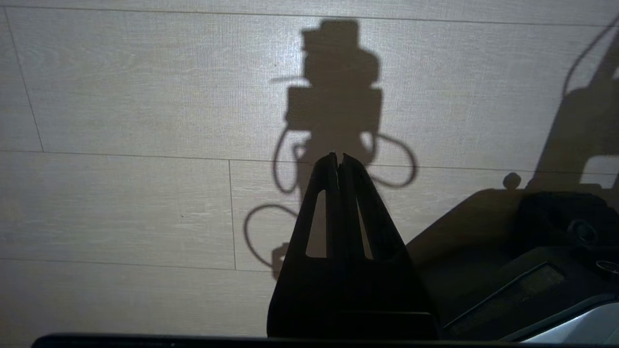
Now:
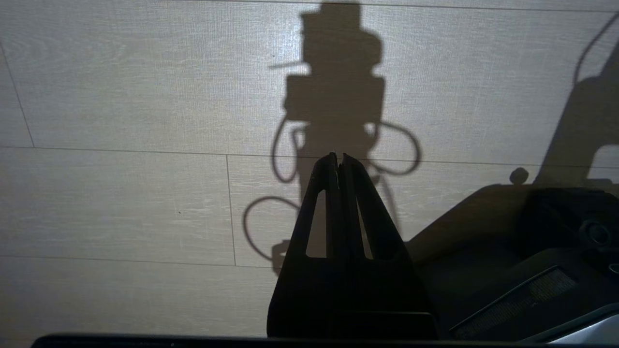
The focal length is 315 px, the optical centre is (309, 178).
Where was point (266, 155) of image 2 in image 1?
[267, 161]
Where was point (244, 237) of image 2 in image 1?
[244, 241]
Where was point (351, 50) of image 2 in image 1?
[349, 60]
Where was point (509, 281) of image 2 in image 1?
[502, 279]
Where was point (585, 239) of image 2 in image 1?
[573, 238]
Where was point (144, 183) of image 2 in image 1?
[149, 187]
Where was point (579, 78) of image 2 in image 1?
[568, 89]
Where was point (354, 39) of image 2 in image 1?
[353, 50]
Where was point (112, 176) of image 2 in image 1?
[117, 180]
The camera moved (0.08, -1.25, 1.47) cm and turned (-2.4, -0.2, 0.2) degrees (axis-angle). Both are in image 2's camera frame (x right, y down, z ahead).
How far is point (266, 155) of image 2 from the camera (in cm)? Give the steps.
Same point in image 1: (267, 161)
Lens distortion: small
Corrected for the turn = (267, 161) rotated by (2.4, 0.2, -0.2) degrees = (268, 148)
Disparity in y = 148 - 155 = -7 px, too small to triangulate
Depth by eye: about 44.9 cm
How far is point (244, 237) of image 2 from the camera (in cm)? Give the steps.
Same point in image 1: (244, 241)
Lens distortion: small
Corrected for the turn = (244, 241) rotated by (2.4, 0.2, -0.2) degrees = (246, 228)
Disparity in y = 228 - 237 = -9 px, too small to triangulate
Depth by eye: about 50.1 cm
